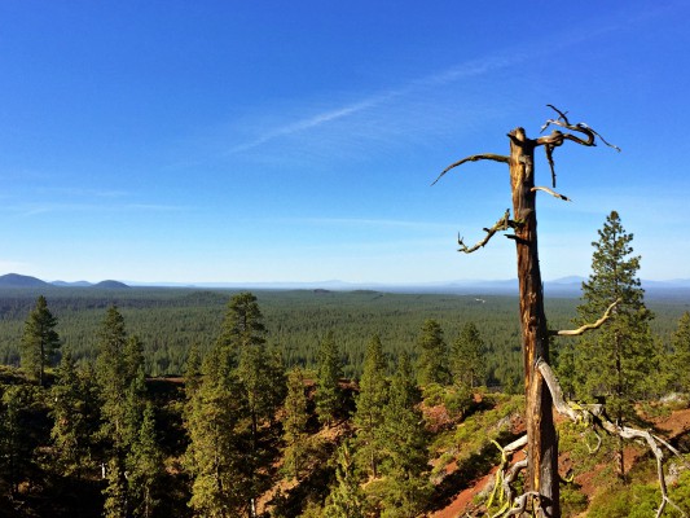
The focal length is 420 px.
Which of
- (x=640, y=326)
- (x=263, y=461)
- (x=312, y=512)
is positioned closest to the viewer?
(x=640, y=326)

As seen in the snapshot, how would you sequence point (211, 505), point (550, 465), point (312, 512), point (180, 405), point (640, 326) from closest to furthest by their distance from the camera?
point (550, 465), point (640, 326), point (211, 505), point (312, 512), point (180, 405)

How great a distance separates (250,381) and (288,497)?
10.8 m

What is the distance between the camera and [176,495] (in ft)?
125

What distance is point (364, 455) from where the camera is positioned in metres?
36.7

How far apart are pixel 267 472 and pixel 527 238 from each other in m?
42.9

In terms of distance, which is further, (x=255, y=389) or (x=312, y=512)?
(x=255, y=389)

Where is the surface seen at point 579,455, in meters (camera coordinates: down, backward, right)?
(8.43, -18.18, 10.04)

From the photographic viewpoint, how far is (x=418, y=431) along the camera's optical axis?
28.3m

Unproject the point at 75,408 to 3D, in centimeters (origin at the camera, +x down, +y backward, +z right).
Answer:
(1316, -3632, -2364)

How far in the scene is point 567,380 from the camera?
36.3 meters

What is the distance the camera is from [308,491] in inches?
1397

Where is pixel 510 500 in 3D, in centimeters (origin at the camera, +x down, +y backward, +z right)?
(235, -411, 161)

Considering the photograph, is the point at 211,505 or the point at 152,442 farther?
the point at 152,442

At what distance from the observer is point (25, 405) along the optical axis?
44.9 m

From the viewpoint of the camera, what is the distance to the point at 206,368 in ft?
120

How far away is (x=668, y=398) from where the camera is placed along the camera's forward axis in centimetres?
3989

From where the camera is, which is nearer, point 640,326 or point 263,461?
point 640,326

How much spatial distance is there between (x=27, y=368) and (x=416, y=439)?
4917cm

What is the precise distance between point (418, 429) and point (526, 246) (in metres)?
27.2

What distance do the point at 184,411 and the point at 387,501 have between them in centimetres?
2610

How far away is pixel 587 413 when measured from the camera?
3817 mm

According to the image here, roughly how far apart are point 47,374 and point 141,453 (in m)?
32.0
